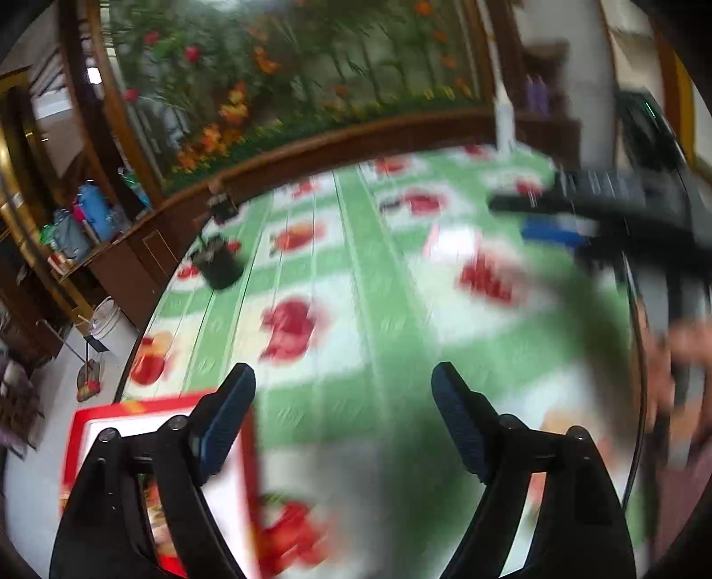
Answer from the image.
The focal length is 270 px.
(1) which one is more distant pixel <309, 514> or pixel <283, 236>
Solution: Pixel <283, 236>.
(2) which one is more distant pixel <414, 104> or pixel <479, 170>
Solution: Pixel <414, 104>.
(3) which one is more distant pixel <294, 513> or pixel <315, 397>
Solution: Pixel <315, 397>.
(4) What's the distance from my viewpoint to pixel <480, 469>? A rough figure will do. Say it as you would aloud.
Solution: Six centimetres.
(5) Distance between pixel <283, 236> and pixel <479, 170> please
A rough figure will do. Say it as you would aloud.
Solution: Thirty-nine centimetres.
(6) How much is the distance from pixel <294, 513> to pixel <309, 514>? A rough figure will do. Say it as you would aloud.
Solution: One centimetre.
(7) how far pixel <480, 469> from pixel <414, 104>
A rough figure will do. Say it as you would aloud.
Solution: One hundred forty-two centimetres.
